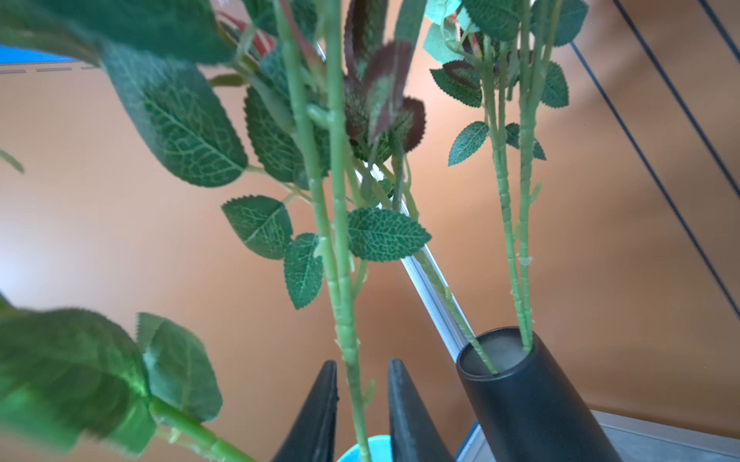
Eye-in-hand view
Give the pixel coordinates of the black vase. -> x=532, y=399
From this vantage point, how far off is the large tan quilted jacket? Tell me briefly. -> I can't spot any large tan quilted jacket.
